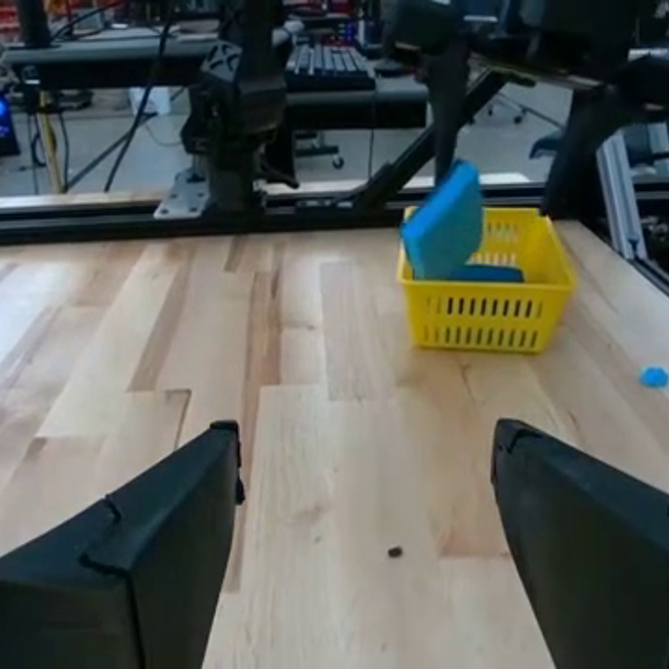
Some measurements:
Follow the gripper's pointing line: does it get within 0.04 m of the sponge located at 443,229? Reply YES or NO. NO
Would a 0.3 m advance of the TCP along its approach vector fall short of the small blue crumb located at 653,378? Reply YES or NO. NO
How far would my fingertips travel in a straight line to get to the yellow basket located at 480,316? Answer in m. 0.312 m
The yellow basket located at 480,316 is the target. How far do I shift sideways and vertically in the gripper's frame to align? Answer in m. 0.100 m right and 0.067 m down
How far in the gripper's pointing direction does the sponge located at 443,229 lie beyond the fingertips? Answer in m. 0.305 m
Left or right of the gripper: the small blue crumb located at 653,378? Right
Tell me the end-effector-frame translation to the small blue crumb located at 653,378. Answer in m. 0.202 m right, 0.095 m down and 0.249 m forward
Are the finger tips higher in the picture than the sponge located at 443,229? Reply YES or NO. NO
